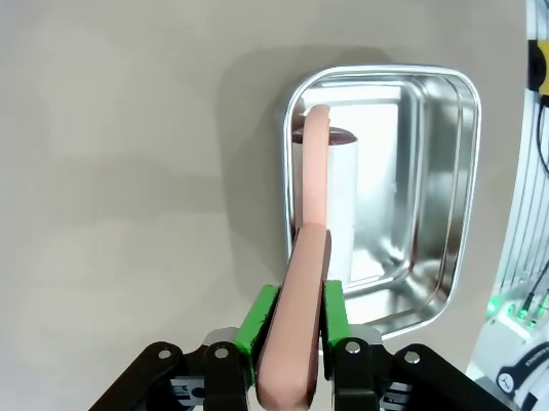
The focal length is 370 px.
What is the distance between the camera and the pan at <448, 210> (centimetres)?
around 24.4 cm
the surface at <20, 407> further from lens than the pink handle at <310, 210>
yes
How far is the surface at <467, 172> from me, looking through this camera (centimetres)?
around 21.9 cm
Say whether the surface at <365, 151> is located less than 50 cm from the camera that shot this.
yes
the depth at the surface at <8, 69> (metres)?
around 0.176 m
